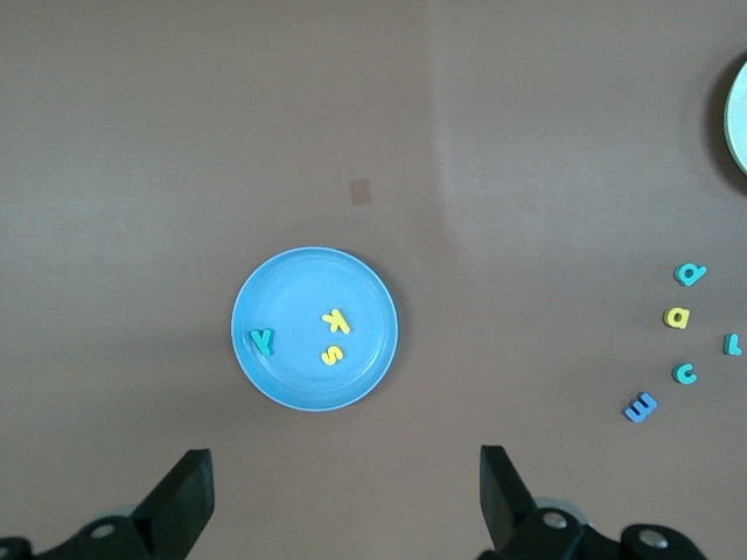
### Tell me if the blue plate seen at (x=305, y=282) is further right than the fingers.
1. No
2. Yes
1

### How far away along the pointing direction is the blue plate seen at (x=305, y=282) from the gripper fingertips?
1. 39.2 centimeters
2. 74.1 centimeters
1

